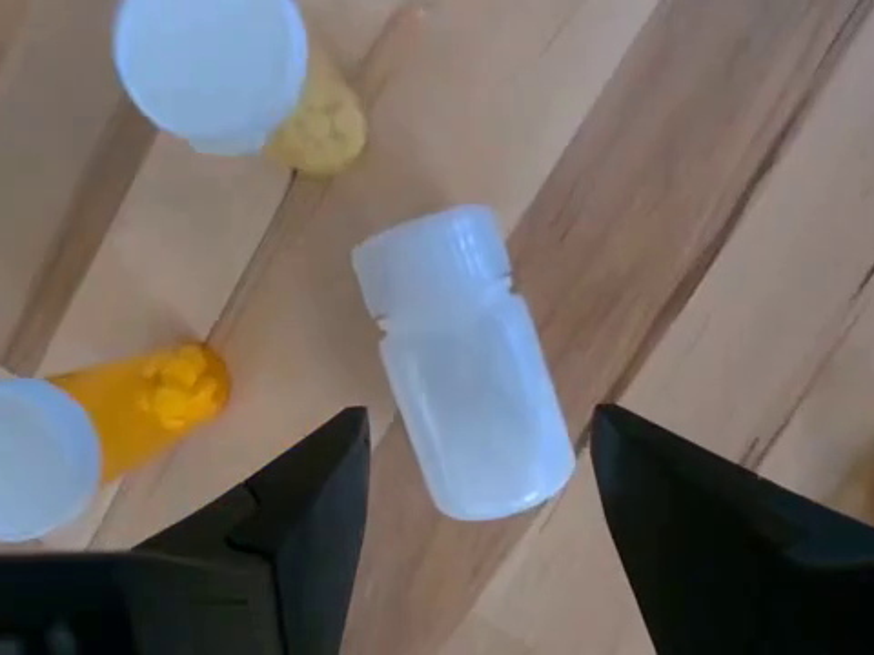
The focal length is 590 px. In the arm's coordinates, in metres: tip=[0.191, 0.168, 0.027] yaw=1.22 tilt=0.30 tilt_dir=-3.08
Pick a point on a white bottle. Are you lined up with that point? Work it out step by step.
White bottle: at (467, 364)
Spot straight below the gripper: (490, 428)
Offset right in the picture ≈ -0.004 m
Offset up in the picture ≈ 0.012 m
Picture right, in the arm's axes = (cos(yaw), sin(yaw)) = (cos(1.22), sin(1.22)) = (0.344, 0.939)
Picture up, in the arm's axes = (-sin(yaw), cos(yaw)) = (-0.939, 0.344)
Move = offset right × picture right + offset up × picture up = -0.004 × (0.344, 0.939) + 0.012 × (-0.939, 0.344) = (-0.013, 0.000) m
New position = tip + move = (0.191, 0.168) + (-0.013, 0.000) = (0.178, 0.168) m
Length of the move = √((-0.013)² + 0.000²) = 0.013 m
Lined up (within 0.02 m)? 0.013 < 0.02, so yes
